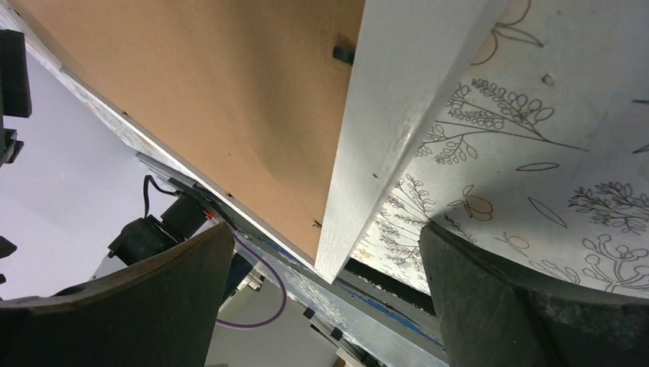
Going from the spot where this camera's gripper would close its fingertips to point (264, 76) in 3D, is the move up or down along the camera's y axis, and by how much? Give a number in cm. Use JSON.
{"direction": "up", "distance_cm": 5.7}

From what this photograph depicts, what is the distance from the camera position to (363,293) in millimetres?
337

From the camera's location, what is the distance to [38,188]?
67.1cm

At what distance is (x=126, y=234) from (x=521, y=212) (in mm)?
562

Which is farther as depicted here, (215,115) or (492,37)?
(215,115)

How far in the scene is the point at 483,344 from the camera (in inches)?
3.45

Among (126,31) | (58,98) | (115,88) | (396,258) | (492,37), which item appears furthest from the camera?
(58,98)

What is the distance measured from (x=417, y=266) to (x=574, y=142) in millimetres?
131

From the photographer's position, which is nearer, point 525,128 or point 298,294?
point 525,128

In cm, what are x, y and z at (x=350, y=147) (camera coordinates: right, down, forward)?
(0.7, -1.2, 10.1)

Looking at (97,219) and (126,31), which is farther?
(97,219)

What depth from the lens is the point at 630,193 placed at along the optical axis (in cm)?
7.7

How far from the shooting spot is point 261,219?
0.270 m

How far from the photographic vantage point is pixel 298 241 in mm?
251

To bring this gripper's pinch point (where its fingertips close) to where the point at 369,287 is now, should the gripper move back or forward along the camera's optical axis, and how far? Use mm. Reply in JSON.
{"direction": "forward", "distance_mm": 155}

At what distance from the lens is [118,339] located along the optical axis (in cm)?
6.8

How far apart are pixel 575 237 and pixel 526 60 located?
6.0 centimetres

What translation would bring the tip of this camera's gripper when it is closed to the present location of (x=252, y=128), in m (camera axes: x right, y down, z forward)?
(-0.034, -0.045, 0.004)

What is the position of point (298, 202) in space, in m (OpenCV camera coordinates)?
(-0.017, 0.009, 0.193)

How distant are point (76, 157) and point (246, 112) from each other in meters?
0.752

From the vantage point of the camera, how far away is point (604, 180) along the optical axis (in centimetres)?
7.8

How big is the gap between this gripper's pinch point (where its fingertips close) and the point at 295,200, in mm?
49

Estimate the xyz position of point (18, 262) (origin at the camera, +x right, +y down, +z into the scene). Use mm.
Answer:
(-638, 156, 677)

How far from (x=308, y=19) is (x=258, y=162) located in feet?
0.358

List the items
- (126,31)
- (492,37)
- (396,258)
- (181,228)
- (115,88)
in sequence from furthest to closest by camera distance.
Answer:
(181,228) > (115,88) > (396,258) > (126,31) > (492,37)

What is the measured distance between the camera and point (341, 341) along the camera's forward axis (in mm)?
815

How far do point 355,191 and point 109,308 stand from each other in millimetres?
81
